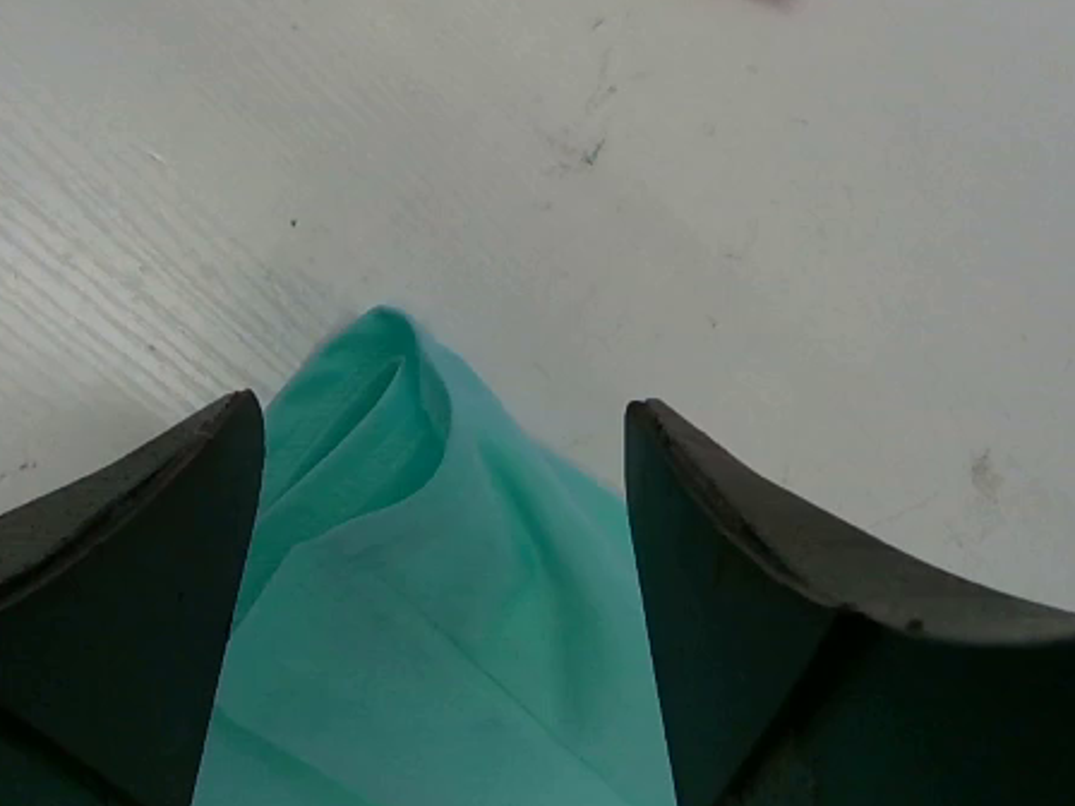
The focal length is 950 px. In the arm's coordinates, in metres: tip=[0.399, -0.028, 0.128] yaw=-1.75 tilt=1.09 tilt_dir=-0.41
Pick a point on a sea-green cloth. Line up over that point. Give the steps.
Sea-green cloth: pixel (437, 704)
Where the gripper would land: (300, 426)
Offset right in the picture ≈ 0.038 m
Offset up in the picture ≈ -0.071 m
Picture right, in the arm's axes = (cos(yaw), sin(yaw)) = (cos(-1.75), sin(-1.75)) = (-0.178, -0.984)
Picture up, in the arm's axes = (-sin(yaw), cos(yaw)) = (0.984, -0.178)
Move = offset right × picture right + offset up × picture up = 0.038 × (-0.178, -0.984) + (-0.071) × (0.984, -0.178) = (-0.077, -0.025) m
New position = tip + move = (0.399, -0.028) + (-0.077, -0.025) = (0.322, -0.053) m
Length of the move = √((-0.077)² + (-0.025)²) = 0.081 m
Lined up already (within 0.02 m)? 0.081 ≥ 0.02, so no
